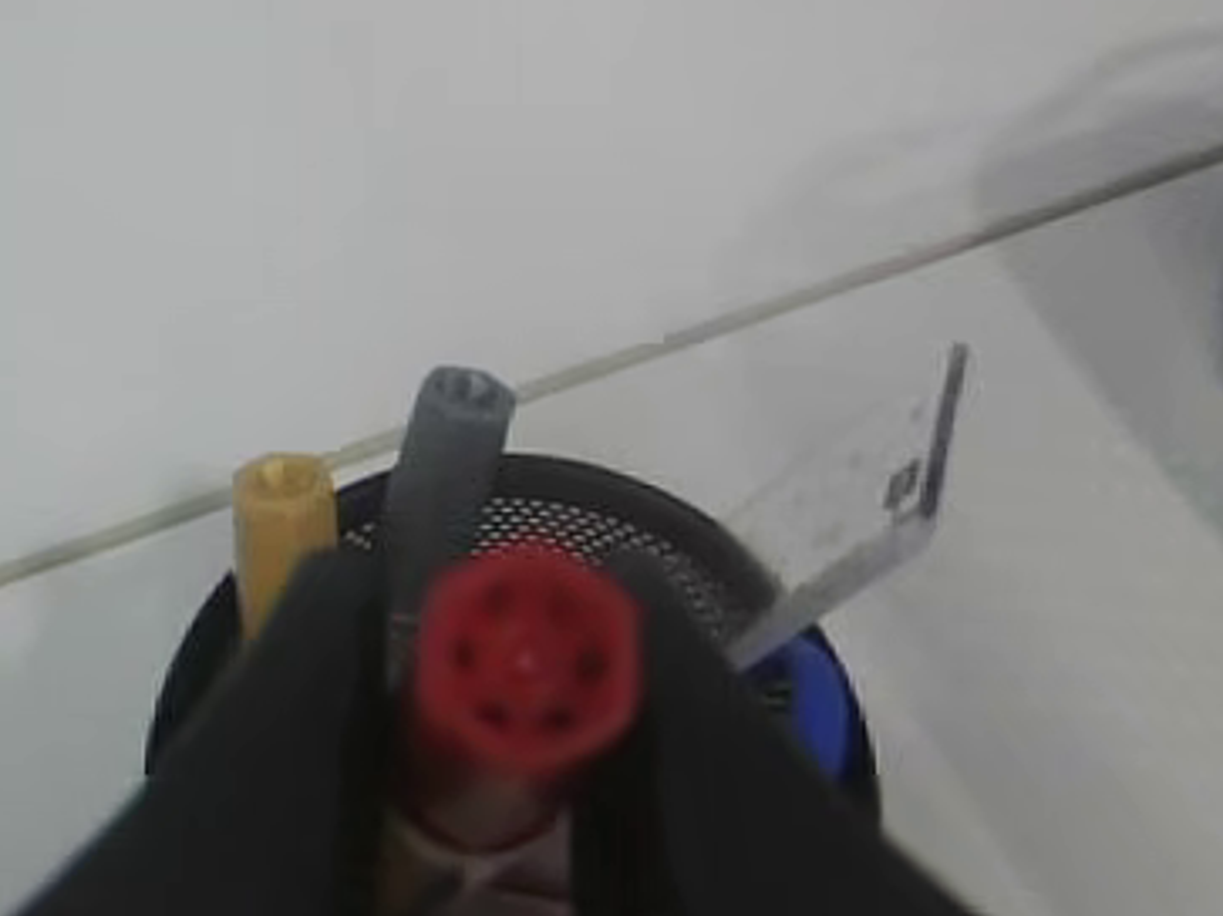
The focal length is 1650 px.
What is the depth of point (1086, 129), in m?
0.41
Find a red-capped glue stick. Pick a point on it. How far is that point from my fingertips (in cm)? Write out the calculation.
Where the fingertips would meet: pixel (481, 671), depth ≈ 12.0 cm
Red-capped glue stick: pixel (520, 658), depth ≈ 9.2 cm
Ahead = object depth - fingertip depth = 9.2 - 12.0 = -2.8 cm
Right of the fingertips ≈ 0.2 cm
Down from the fingertips ≈ -0.8 cm
Distance = √(ahead² + right² + down²) = √((-2.8)² + 0.2² + (-0.8)²) = 2.9 cm
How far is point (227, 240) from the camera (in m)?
0.38
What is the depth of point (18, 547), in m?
0.32
